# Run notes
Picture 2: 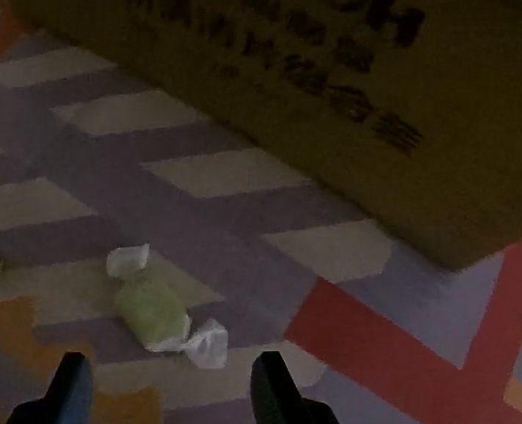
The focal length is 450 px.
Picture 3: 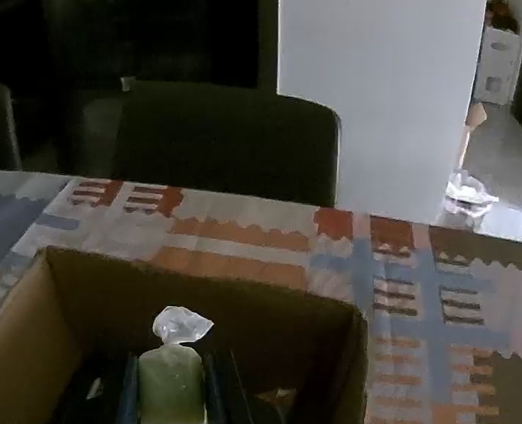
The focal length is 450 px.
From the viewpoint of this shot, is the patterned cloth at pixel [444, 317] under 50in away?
Yes.
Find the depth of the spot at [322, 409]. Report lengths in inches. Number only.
13.1
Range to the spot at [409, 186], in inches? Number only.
57.8
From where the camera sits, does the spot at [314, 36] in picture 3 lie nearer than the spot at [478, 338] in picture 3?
No.
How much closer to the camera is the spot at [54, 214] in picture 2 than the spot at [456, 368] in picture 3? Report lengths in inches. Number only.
10.4
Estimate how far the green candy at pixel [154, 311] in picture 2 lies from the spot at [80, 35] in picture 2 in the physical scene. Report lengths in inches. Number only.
4.8
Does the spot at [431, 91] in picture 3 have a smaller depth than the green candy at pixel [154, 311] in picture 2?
No.
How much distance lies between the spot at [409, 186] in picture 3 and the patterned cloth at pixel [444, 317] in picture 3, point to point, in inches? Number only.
41.6
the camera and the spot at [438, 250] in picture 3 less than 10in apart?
No.
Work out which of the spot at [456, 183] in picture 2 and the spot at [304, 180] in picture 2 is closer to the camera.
spot at [456, 183] in picture 2
